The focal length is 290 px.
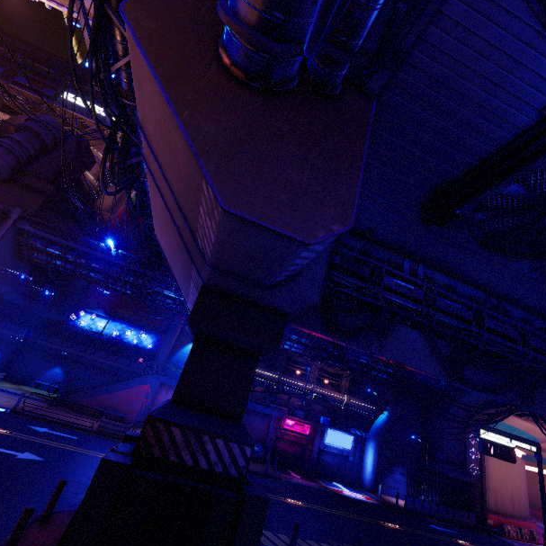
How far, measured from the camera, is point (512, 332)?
40.1ft

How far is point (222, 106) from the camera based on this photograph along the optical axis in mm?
5717

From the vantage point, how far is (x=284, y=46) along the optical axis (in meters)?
5.34

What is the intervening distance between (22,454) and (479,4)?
22.3 m

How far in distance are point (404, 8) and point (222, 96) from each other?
13.4 feet

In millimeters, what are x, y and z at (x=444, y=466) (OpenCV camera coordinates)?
(17564, 19741, 29356)

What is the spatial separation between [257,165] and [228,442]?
7.02 metres

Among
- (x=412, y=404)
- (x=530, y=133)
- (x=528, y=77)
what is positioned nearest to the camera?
(x=528, y=77)

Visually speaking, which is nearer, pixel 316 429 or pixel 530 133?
pixel 530 133

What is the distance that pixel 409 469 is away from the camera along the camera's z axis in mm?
31461

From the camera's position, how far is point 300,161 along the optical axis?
585cm

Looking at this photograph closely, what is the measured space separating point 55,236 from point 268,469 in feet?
85.1

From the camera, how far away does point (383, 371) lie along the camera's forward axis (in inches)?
1186

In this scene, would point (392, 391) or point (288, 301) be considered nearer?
point (288, 301)

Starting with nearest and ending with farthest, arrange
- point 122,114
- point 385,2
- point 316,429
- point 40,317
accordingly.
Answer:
point 385,2, point 122,114, point 316,429, point 40,317

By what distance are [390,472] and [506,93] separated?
35.7 metres

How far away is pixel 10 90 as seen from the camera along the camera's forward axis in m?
48.4

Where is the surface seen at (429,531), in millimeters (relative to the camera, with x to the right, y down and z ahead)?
(11716, 19292, 21561)

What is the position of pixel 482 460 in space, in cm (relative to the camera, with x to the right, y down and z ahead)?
(2257, 2012, 3086)

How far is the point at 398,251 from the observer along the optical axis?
44.7ft

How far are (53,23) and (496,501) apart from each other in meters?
130

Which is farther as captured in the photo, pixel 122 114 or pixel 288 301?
pixel 122 114

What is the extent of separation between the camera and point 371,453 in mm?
30658
